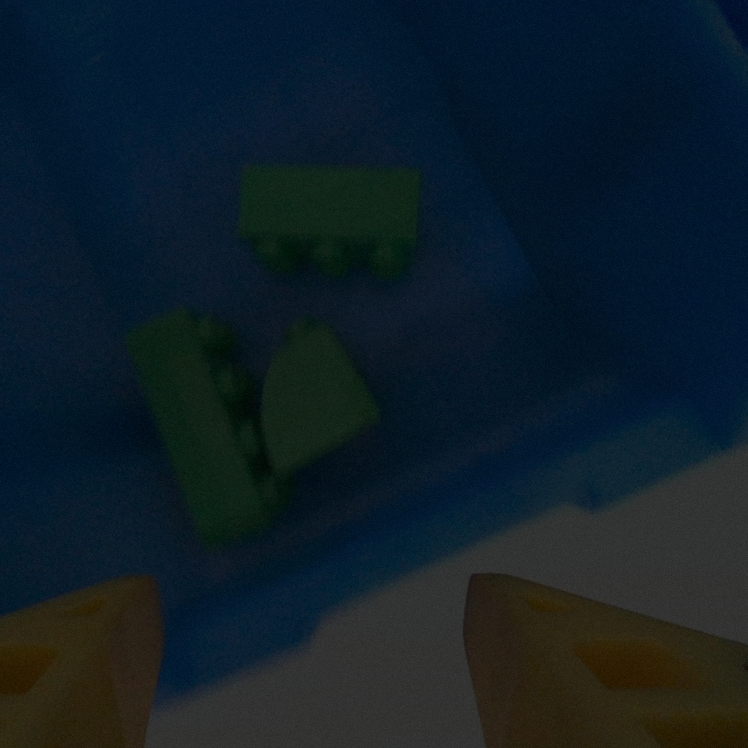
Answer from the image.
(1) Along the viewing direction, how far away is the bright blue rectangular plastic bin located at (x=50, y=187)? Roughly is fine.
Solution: around 8 inches
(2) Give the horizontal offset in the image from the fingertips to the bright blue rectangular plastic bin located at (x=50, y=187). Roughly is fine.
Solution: left: 3 inches
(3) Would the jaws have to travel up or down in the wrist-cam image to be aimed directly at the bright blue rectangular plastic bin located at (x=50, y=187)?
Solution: up
